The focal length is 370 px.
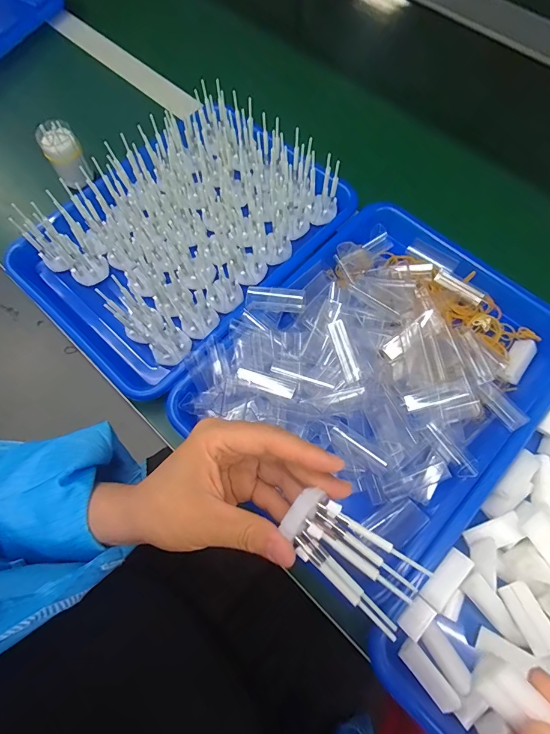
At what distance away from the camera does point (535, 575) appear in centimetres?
28.5

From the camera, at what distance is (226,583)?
348 millimetres

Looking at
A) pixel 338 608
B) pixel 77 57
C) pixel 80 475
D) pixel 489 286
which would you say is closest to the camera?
pixel 80 475

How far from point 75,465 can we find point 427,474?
10.82 inches

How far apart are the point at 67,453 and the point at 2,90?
63.0 cm

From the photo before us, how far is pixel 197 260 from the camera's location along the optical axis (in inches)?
15.66

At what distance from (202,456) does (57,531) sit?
0.114 metres

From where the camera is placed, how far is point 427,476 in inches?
12.36

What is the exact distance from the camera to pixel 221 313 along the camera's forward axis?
1.278ft

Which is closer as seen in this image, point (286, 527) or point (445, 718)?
point (286, 527)

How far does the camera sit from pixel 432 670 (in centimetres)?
27.4

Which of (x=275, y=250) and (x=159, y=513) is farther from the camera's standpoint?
(x=275, y=250)

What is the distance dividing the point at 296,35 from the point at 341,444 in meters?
1.512

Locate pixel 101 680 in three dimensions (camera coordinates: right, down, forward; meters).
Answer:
(-0.136, 0.245, 0.290)

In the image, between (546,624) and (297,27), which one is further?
(297,27)

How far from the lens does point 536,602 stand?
276mm

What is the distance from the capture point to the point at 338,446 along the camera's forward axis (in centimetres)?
33.0

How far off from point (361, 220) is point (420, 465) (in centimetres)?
25.9

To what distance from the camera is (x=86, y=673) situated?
28.7 centimetres

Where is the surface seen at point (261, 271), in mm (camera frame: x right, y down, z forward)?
(-15, -104, 401)

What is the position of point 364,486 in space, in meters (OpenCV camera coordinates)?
(0.078, 0.105, 0.324)

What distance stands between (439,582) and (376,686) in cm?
30.5

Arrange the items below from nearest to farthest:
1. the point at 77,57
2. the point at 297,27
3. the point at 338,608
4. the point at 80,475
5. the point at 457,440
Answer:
the point at 80,475, the point at 338,608, the point at 457,440, the point at 77,57, the point at 297,27
